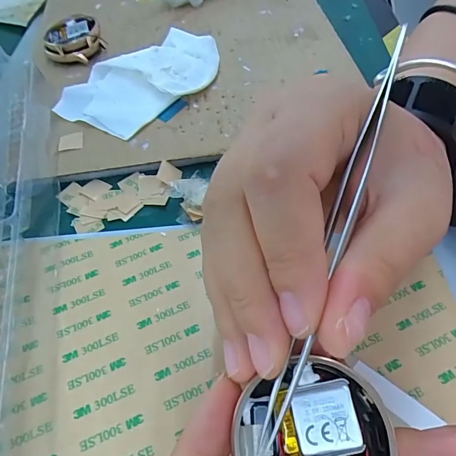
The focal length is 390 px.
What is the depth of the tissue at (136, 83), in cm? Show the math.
Edges: (82, 121), (209, 35)
Physical size ≈ 11.0 cm
Size in the image = sqrt((209 - 82)^2 + (121 - 35)^2) = 153 px
Distance from the camera = focal length * physical size / size in the image = 390 * 11.0 / 153 = 28.0 cm
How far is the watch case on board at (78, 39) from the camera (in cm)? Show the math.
Edges: (43, 43), (106, 43)
Physical size ≈ 5.2 cm
Size in the image = 106 - 43 = 63 px
Distance from the camera = focal length * physical size / size in the image = 390 * 5.2 / 63 = 32.2 cm
